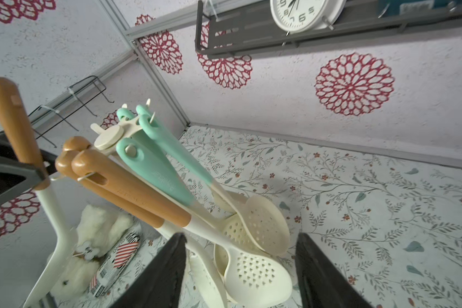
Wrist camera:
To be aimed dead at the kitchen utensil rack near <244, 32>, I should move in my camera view up.
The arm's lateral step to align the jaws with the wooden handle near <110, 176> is 4.3 inches left.
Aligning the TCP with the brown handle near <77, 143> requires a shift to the left.
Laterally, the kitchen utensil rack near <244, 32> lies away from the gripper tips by 0.3 inches right.
